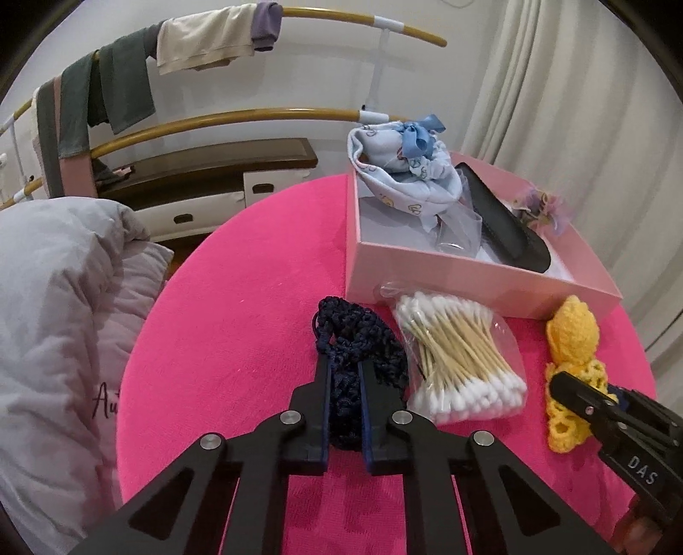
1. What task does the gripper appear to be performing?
The gripper appears to be grasping or handling a dark crocheted item on the table.
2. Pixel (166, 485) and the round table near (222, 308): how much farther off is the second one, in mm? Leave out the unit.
80
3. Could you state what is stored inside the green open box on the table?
The open box is pink rather than green, and it holds a light blue patterned fabric item with a bow, a black elongated case, and a few other small items.
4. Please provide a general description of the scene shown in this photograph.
The photograph shows a round, bright pink surface holding an open pink box of assorted items, a clear bag of cotton swabs, and dark and yellow crocheted pieces. Black gripper jaws extend into the foreground, and another black device marked "DAS" is visible at the right. Grey bedding lies to the left, with a rack of hanging fabrics and a pale curtain in the background.
